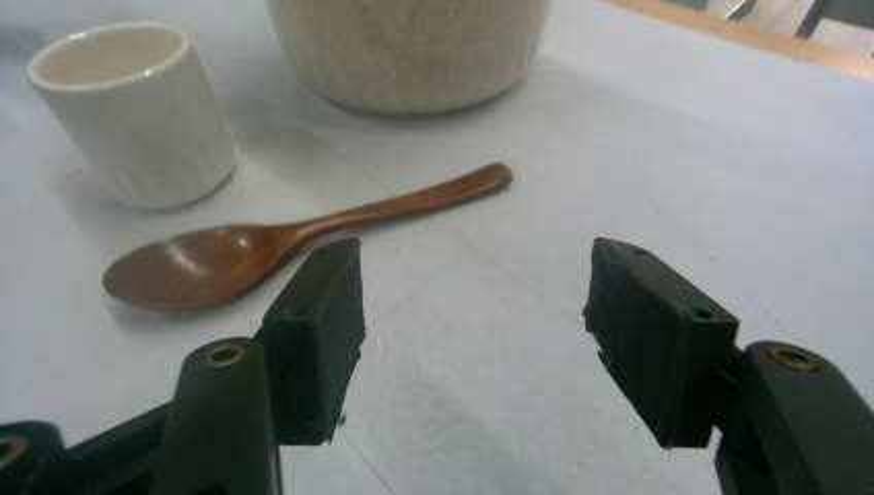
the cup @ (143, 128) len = 0.086 m
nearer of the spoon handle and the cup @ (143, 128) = the cup
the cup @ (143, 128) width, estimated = 0.060 m
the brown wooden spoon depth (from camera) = 0.189 m
